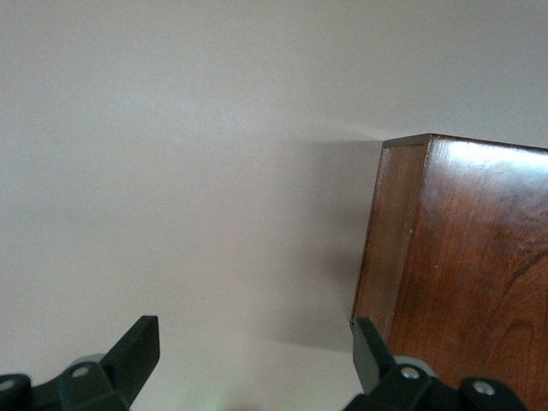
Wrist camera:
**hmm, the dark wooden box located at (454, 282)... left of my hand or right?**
right

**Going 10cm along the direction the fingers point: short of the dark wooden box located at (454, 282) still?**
yes

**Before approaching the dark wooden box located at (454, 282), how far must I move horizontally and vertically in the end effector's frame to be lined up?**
right: 22.1cm, then down: 4.4cm

